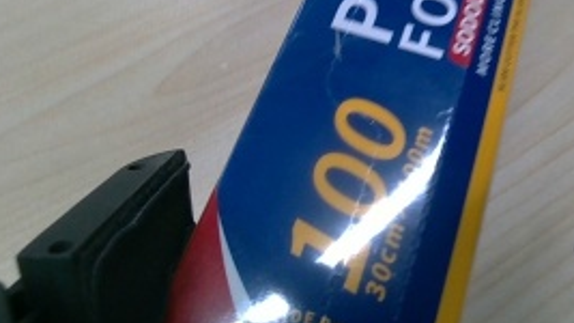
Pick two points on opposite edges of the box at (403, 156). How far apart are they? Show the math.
True size ~ 4.8 cm
Edges: (249, 120), (488, 176)
Apparent size = sqrt((488 - 249)**2 + (176 - 120)**2) = 245 px
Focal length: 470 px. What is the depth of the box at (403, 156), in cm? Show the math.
Depth = focal length * true size / apparent size = 470 * 4.8 / 245 = 9.2 cm
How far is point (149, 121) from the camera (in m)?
0.148
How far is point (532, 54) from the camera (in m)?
0.172
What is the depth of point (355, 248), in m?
0.083
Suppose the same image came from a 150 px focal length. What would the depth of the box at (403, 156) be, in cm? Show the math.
Depth = focal length * true size / apparent size = 150 * 4.8 / 245 = 2.9 cm
